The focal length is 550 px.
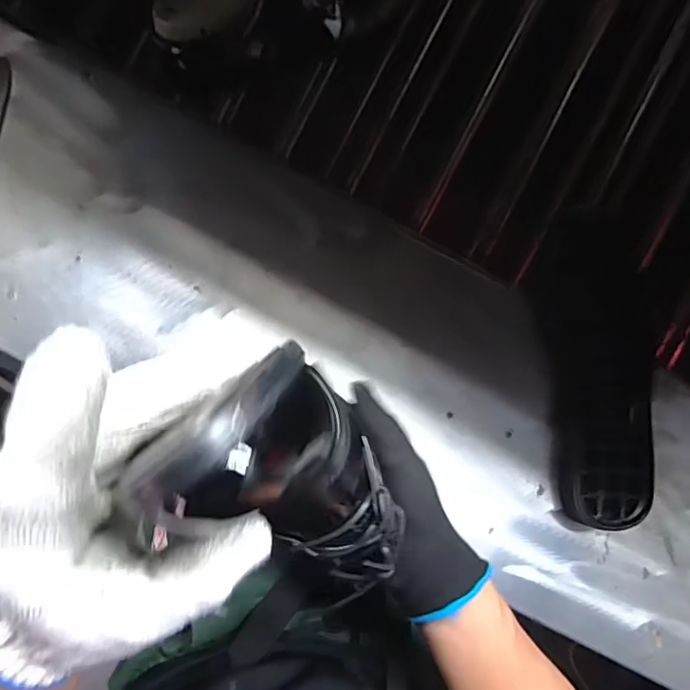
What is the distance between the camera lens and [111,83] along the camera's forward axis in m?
0.476

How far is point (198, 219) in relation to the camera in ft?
1.520

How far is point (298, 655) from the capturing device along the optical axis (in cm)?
41.2

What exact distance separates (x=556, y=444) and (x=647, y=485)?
76mm

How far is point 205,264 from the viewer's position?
1.507ft

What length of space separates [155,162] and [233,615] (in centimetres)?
38.4

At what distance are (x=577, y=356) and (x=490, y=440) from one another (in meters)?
0.098

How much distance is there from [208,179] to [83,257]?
0.385ft

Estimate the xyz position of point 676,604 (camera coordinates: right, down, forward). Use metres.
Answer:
(0.281, 0.222, 0.445)

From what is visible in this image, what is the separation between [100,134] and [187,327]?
0.165 meters

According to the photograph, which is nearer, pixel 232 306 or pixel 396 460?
pixel 396 460

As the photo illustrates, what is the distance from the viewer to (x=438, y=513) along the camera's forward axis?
367mm

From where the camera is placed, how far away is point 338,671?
0.403m

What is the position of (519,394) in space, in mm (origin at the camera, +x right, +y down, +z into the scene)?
(143, 46, 459)

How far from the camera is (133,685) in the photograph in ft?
1.483

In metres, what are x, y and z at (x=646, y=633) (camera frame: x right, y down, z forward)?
(0.257, 0.247, 0.441)

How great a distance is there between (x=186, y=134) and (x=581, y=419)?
391mm

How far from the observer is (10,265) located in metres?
0.447

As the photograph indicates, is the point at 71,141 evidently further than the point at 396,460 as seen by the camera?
Yes

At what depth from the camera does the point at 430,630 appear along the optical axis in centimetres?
36.2
